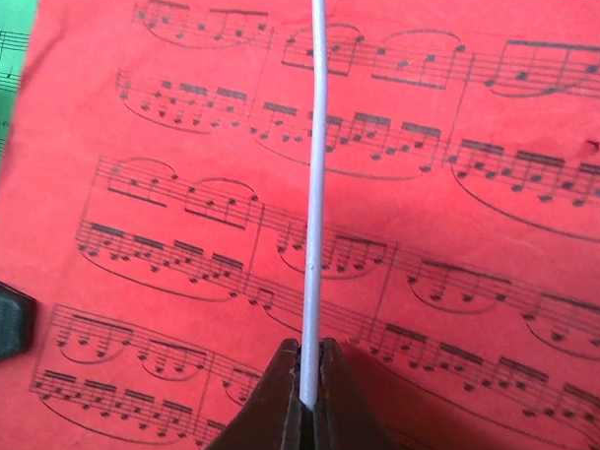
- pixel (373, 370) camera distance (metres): 0.099
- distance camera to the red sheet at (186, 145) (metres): 0.129
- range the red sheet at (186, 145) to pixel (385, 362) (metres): 0.091
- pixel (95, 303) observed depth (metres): 0.129
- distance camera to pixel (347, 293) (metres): 0.102
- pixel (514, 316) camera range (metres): 0.091
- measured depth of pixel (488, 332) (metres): 0.092
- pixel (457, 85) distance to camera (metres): 0.104
